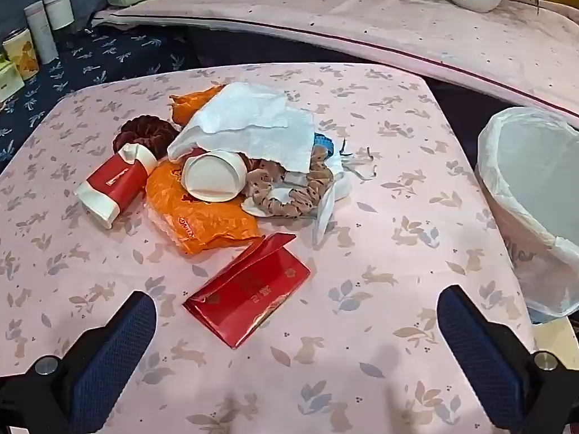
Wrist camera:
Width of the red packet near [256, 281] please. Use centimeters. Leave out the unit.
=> 5.0
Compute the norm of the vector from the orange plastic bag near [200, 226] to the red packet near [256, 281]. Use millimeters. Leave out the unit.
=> 73
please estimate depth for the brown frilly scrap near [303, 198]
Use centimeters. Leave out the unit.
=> 30.4
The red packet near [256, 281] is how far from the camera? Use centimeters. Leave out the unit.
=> 26.6
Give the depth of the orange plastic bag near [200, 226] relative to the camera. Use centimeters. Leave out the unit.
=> 29.6
